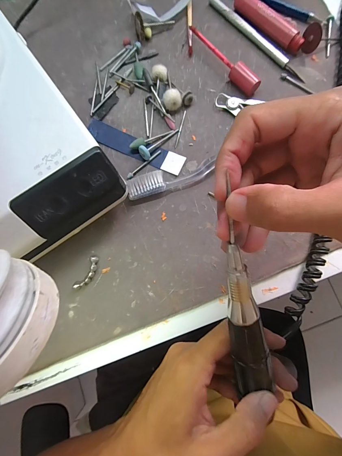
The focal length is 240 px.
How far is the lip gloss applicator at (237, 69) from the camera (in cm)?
25.2
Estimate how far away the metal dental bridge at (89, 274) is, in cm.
21.9
